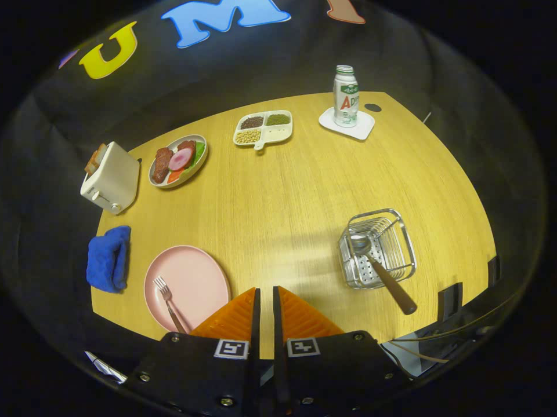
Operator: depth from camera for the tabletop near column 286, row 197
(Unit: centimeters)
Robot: Depth: 37.2 cm.
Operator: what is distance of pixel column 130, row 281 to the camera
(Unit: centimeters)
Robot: About 32.2 cm from the camera.
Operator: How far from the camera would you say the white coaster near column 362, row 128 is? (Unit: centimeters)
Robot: Roughly 43.6 cm from the viewpoint.
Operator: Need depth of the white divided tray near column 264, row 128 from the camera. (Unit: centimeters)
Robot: I'd say 49.0 cm.
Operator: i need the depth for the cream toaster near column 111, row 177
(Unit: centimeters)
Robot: Around 37.3 cm.
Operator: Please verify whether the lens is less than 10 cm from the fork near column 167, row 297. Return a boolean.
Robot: false
